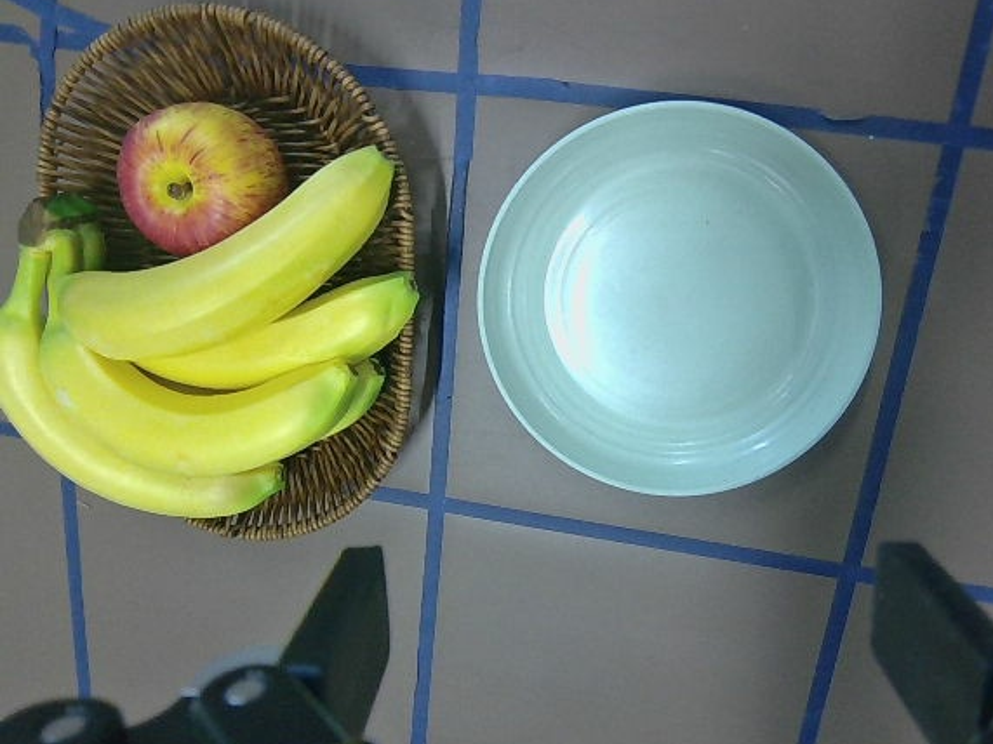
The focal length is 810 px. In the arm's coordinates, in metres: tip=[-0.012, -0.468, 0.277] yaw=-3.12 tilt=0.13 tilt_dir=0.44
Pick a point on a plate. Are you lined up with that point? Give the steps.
Plate: pixel (679, 298)
Spot straight below the gripper: (666, 305)
Error right in the image ≈ 0.006 m
Error up in the image ≈ 0.003 m
Image right, in the arm's axes = (cos(yaw), sin(yaw)) = (cos(-3.12), sin(-3.12)) = (-1.000, -0.022)
Image up, in the arm's axes = (-sin(yaw), cos(yaw)) = (0.022, -1.000)
Move = error right · image right + error up · image up = 0.006 · (-1.000, -0.022) + 0.003 · (0.022, -1.000) = (-0.006, -0.003) m
New position = tip + move = (-0.012, -0.468) + (-0.006, -0.003) = (-0.018, -0.471) m
Distance to move = √((-0.006)² + (-0.003)²) = 0.007 m
Lined up (within 0.02 m)? 0.007 < 0.02, so yes
